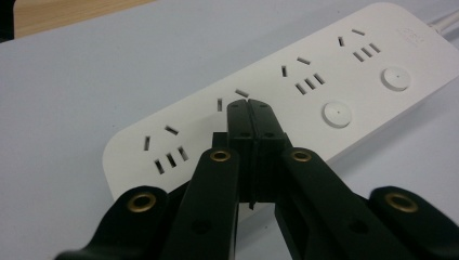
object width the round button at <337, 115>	0.014 m
